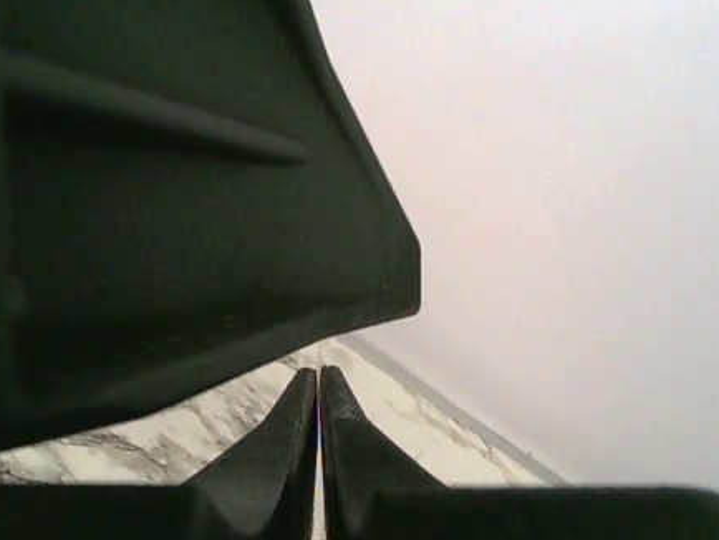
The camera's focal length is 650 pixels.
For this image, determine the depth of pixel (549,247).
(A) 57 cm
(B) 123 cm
A

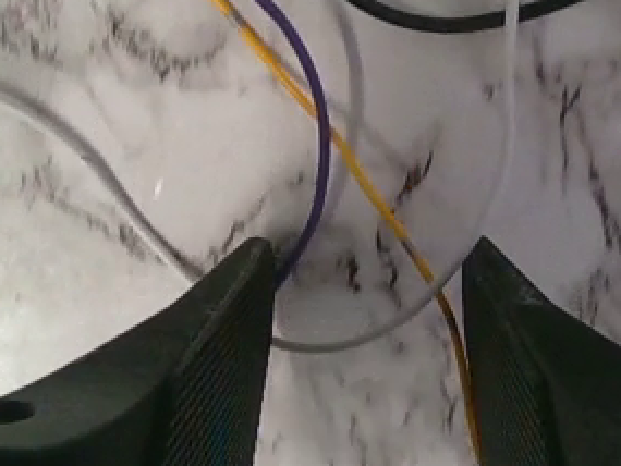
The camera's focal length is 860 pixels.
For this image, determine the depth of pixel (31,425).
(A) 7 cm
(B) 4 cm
A

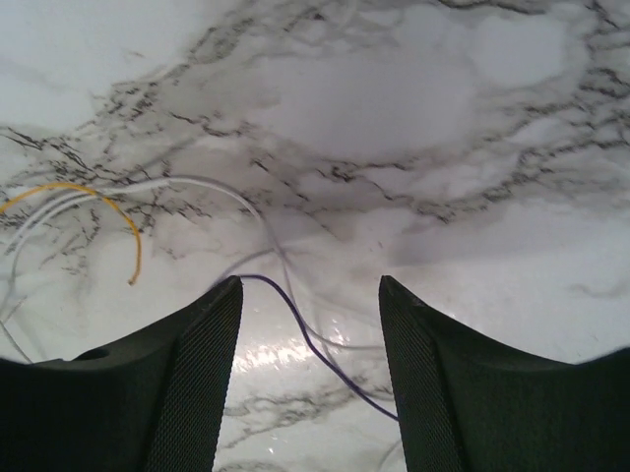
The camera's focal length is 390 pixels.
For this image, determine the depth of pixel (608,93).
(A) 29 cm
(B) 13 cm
B

